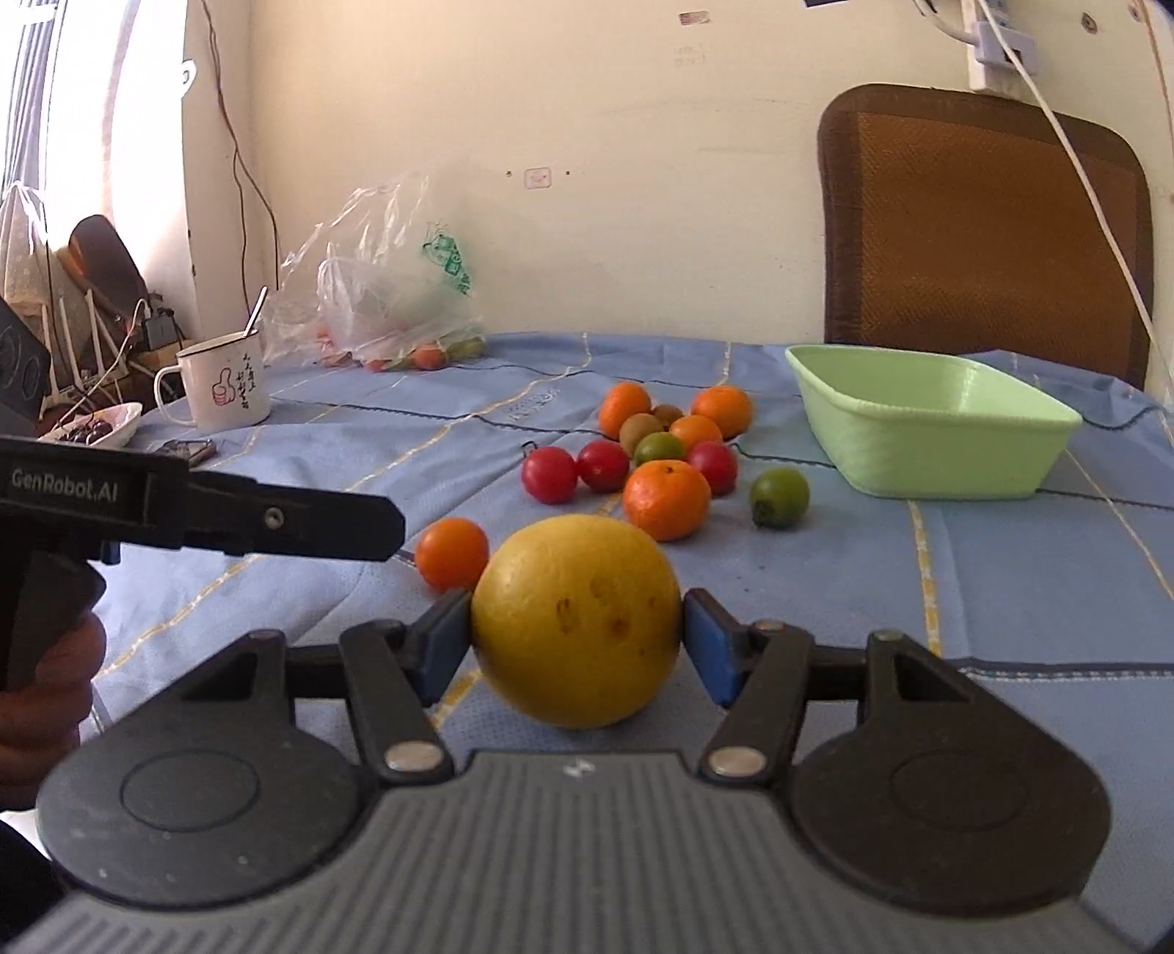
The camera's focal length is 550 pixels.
Query: With view-space z negative in front of the camera, would the white mug @ (221, 372) or the large yellow fruit @ (577, 604) have a z of smaller magnitude? Answer the large yellow fruit @ (577, 604) or the white mug @ (221, 372).
Result: The large yellow fruit
Query: Which way does the white mug @ (221, 372) slide in the picture if it's pulled away from the large yellow fruit @ (577, 604), right or left?
Result: Left
Query: To bring the white mug @ (221, 372) toward the large yellow fruit @ (577, 604), should the gripper drag it rightward in the image?
Result: Yes
Query: If y increases upward from the bottom of the image, is the y of the large yellow fruit @ (577, 604) minus the y of the white mug @ (221, 372) negative or positive?
Result: Negative
Query: If the only one of the white mug @ (221, 372) and the large yellow fruit @ (577, 604) left unmoved is the one nearest the lens, is the large yellow fruit @ (577, 604) left unmoved?
Result: Yes
